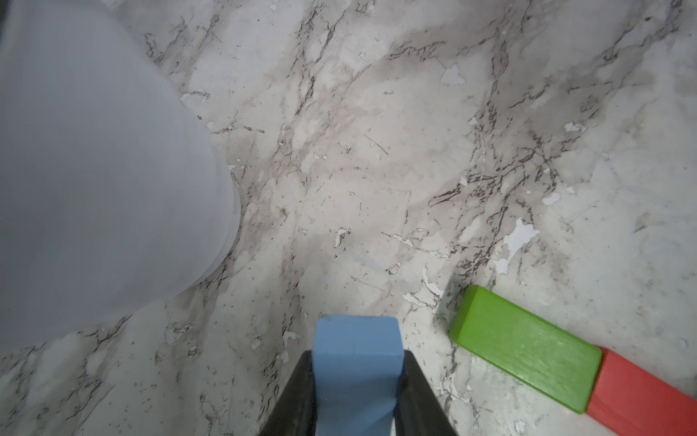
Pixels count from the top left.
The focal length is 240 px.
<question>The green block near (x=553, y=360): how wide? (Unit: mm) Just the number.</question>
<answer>29</answer>
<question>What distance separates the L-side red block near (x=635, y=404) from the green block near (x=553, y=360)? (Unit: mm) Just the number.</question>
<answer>36</answer>
